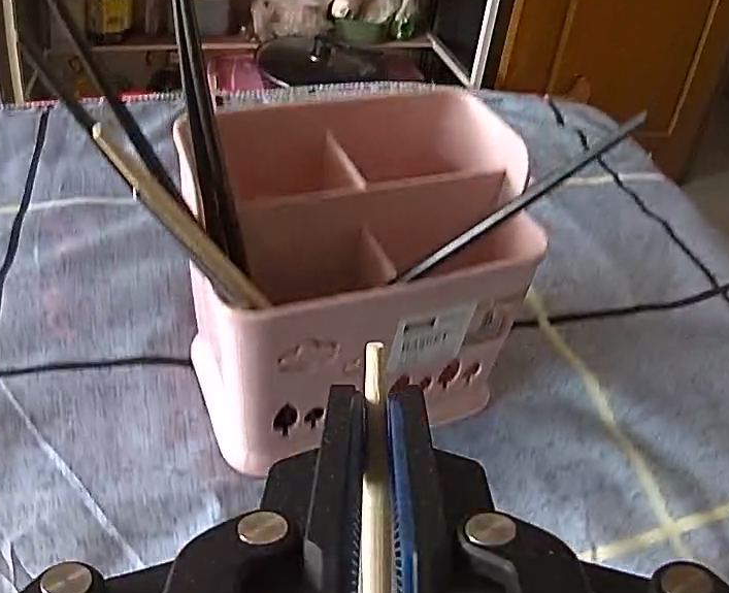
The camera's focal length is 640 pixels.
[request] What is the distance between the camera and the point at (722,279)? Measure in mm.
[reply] 440 millimetres
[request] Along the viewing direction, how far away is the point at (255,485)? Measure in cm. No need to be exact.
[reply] 29 centimetres
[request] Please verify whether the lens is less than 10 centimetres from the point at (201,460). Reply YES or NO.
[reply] NO
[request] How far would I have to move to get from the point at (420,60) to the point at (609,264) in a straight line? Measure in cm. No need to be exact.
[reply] 129 centimetres
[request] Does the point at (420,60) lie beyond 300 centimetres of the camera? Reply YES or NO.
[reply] NO
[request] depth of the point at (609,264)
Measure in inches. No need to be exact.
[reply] 17 inches
